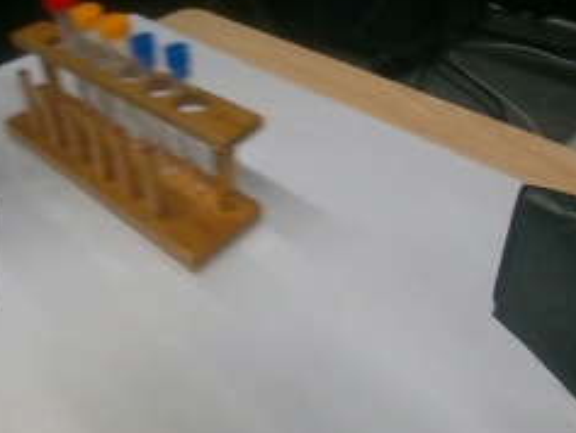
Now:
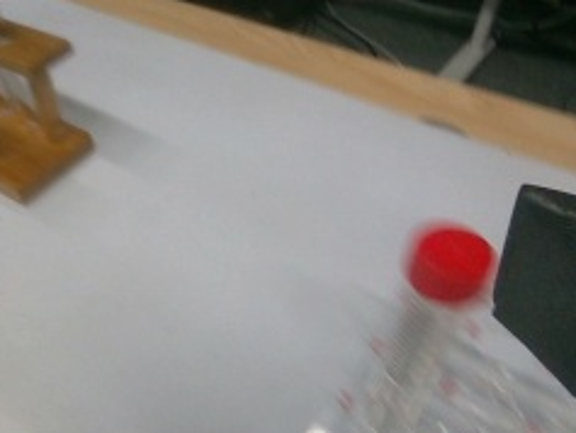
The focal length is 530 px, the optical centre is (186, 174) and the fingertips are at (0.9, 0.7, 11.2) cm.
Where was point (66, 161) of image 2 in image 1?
[236, 231]
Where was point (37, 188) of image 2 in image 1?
[209, 257]
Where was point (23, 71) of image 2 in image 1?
[208, 141]
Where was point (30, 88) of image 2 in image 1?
[212, 156]
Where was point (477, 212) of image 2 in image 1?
out of view
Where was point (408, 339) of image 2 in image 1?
out of view
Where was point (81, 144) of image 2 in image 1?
[249, 213]
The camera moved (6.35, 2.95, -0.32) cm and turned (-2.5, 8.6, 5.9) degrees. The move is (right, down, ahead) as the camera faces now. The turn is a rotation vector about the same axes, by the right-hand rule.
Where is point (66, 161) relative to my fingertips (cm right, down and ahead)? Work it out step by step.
In image 1: (236, 231)
Lens distortion: small
Corrected for the turn = (236, 231) rotated by (2.5, -8.6, -5.9) degrees = (161, 206)
Parallax in x = 161 − 66 = 95 px
Pixels from centre = 161 − 186 = -25 px
Depth = (focal length × move right − pixels from centre × move ahead) ÷ parallax = (530 × 6.35 − (-25) × (-0.32)) ÷ 95 = (3365.5 − 8) ÷ 95 = 3357.5 ÷ 95 = 35.3 cm
Right of the camera = (x − centre x) × depth ÷ focal length = (66 − 186) × 35.3 ÷ 530 = -8.0 cm
Down from the camera = (y − centre y) × depth ÷ focal length = (161 − 174) × 35.3 ÷ 530 = -0.9 cm
Offset = (right, down, depth) − fingertips = (-8.0, -0.9, 35.3) − (0.9, 0.7, 11.2) = (-8.9, -1.6, 24.1) cm
Between the fingers? no
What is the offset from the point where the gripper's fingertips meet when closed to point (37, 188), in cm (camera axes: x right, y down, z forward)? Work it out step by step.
In image 1: (209, 257)
Lens distortion: small
Corrected for the turn = (209, 257) rotated by (2.5, -8.6, -5.9) degrees = (137, 235)
Parallax in x = 137 − 37 = 100 px
Pixels from centre = 137 − 186 = -49 px
Depth = (focal length × move right − pixels from centre × move ahead) ÷ parallax = (530 × 6.35 − (-49) × (-0.32)) ÷ 100 = (3365.5 − 15.68) ÷ 100 = 3349.82 ÷ 100 = 33.5 cm
Right of the camera = (x − centre x) × depth ÷ focal length = (37 − 186) × 33.5 ÷ 530 = -9.4 cm
Down from the camera = (y − centre y) × depth ÷ focal length = (188 − 174) × 33.5 ÷ 530 = 0.9 cm
Offset = (right, down, depth) − fingertips = (-9.4, 0.9, 33.5) − (0.9, 0.7, 11.2) = (-10.3, 0.2, 22.3) cm
Between the fingers? no
